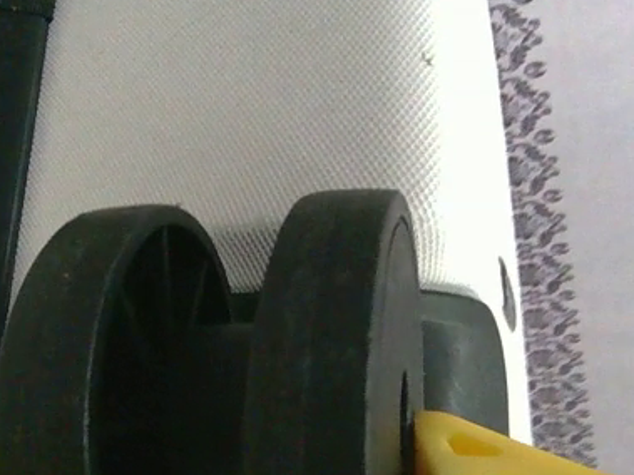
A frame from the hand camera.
can see the caster wheel = Yes
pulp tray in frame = No
closest between the spot at (559,437) and the spot at (296,174) = spot at (296,174)
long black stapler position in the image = No long black stapler in this image
